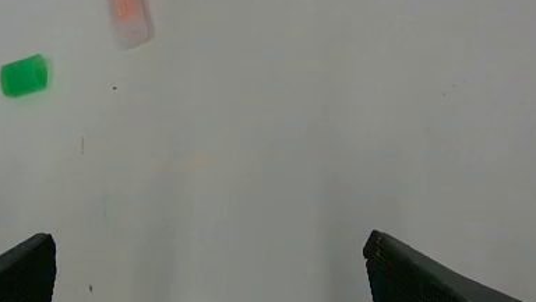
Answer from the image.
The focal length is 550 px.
Which vertical direction in the frame gets the bright green cap at [24, 77] over to the orange pen at [131, 28]?
=> up
gripper stays still: does the bright green cap at [24, 77] need to go right to line up with it?
=> Yes
Along the horizontal axis, is the end effector right of the orange pen at [131, 28]?
=> Yes
If the gripper travels 40 centimetres the way it's pointing, do its fingertips pass the point level with the orange pen at [131, 28]?
=> Yes
